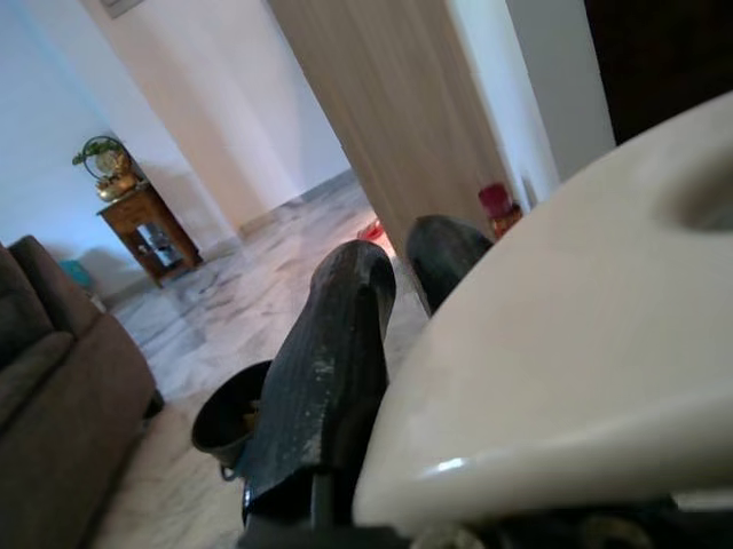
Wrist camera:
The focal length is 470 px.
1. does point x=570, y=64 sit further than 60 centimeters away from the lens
Yes
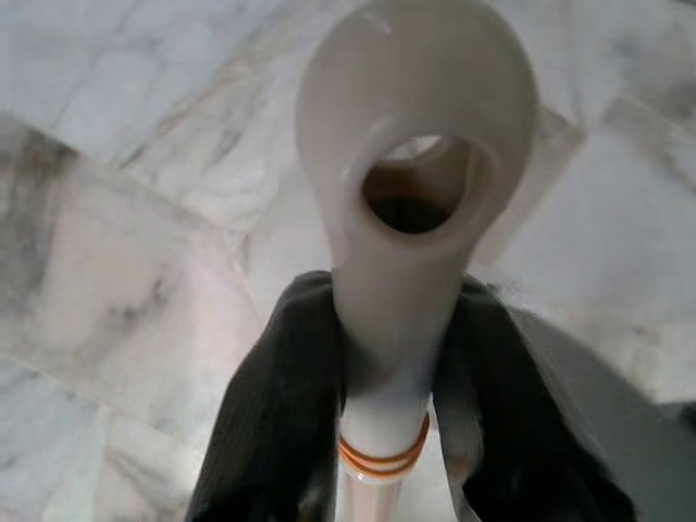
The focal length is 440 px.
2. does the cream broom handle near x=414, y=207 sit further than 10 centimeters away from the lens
No
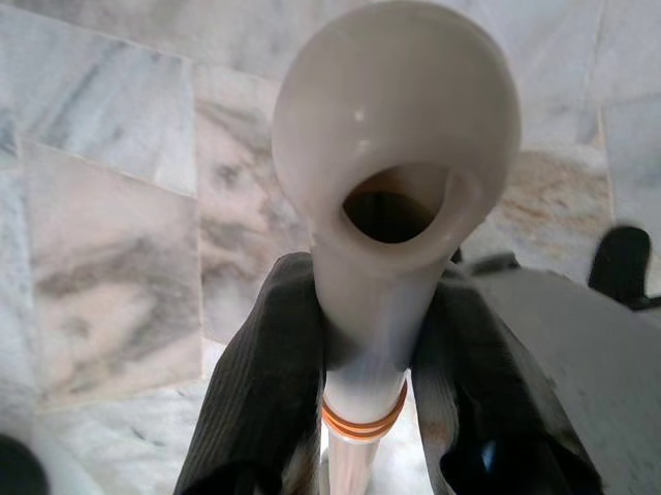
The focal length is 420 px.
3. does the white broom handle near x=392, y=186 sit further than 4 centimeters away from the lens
Yes
